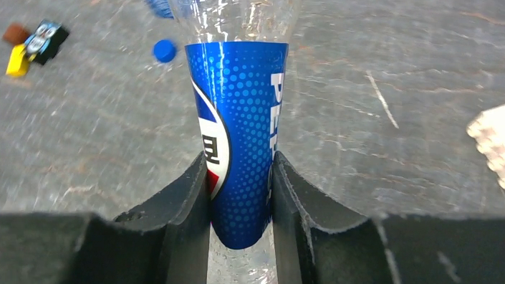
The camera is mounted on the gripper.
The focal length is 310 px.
(1) With sorted(objs, key=lambda o: o.x), would the yellow block seen at (18, 66) appear after or before a detection at the image's centre column?
Solution: Before.
(2) Should a rope on the yellow block seen at (18, 66) be pulled leftwards to centre it in the frame?
Solution: No.
